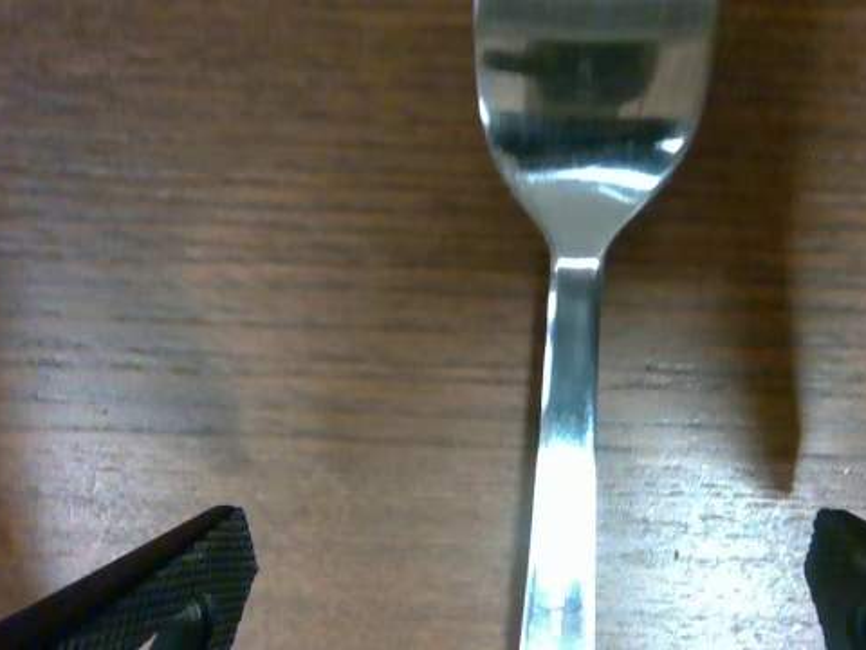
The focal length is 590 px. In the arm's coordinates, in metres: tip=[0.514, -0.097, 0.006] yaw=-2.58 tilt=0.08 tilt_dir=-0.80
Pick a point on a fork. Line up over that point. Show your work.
Fork: at (590, 64)
Where the gripper would land: (523, 511)
Error right in the picture ≈ 0.008 m
Error up in the picture ≈ 0.071 m
Picture right, in the arm's axes = (cos(yaw), sin(yaw)) = (cos(-2.58), sin(-2.58)) = (-0.846, -0.533)
Picture up, in the arm's axes = (-sin(yaw), cos(yaw)) = (0.533, -0.846)
Move = error right × picture right + error up × picture up = 0.008 × (-0.846, -0.533) + 0.071 × (0.533, -0.846) = (0.031, -0.064) m
New position = tip + move = (0.514, -0.097) + (0.031, -0.064) = (0.545, -0.161) m
Distance to move = √(0.031² + (-0.064)²) = 0.071 m
Already lined up (within 0.02 m)? 0.071 ≥ 0.02, so no
